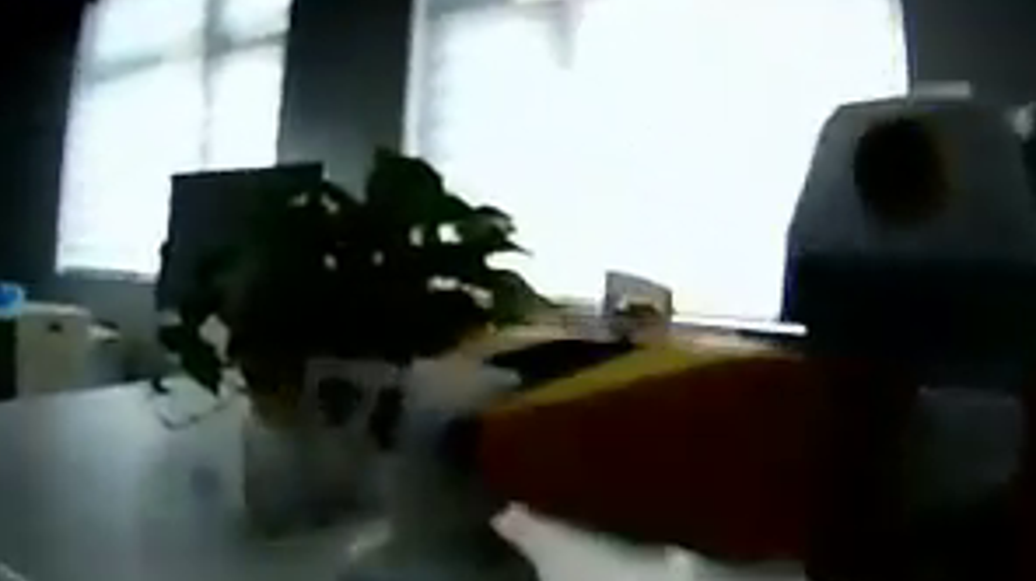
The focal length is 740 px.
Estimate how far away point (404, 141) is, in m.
2.649
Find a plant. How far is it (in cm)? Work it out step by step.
Position in the image: (386, 278)
Edge pixels: (170, 350), (504, 214)
Size in pixels = sqrt((504 - 170)^2 + (350 - 214)^2) = 361 px
True size: about 40.1 cm
Distance from the camera = focal length * true size / size in pixels = 740 * 40.1 / 361 = 82.2 cm
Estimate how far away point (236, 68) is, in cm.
309.5
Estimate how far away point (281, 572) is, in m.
0.509
